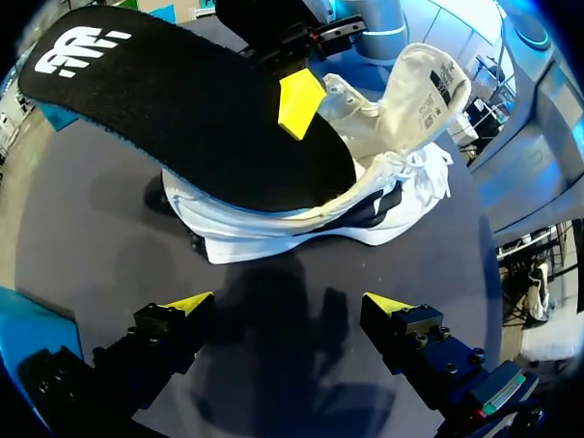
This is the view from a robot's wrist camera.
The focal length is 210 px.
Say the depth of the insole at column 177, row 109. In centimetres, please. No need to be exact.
6 cm
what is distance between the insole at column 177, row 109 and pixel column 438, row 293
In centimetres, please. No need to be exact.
28 cm
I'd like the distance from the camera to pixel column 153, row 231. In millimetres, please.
175 mm
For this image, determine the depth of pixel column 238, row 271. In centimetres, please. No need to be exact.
17 cm
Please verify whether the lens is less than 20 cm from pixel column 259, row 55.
yes
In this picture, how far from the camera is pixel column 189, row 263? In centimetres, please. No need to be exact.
17 cm
